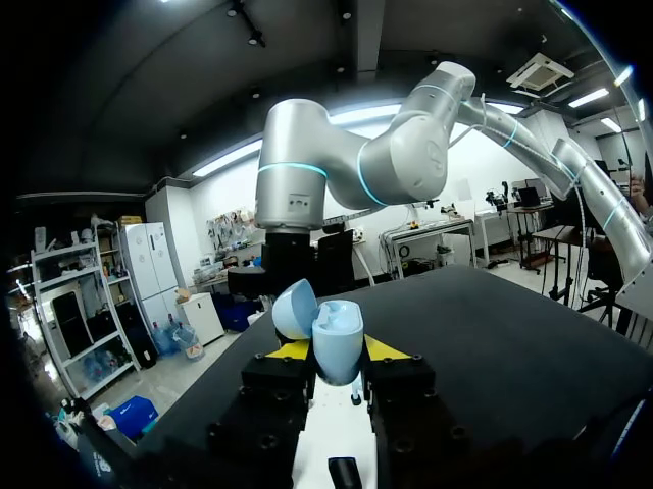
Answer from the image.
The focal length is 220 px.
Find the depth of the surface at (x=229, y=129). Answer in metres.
around 2.55 m
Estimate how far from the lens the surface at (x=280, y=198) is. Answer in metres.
around 0.24 m
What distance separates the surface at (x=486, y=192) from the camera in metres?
around 2.72 m
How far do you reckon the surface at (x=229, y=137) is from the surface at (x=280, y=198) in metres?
around 3.34 m
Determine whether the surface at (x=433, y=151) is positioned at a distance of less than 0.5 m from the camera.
yes
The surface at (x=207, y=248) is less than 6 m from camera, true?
yes
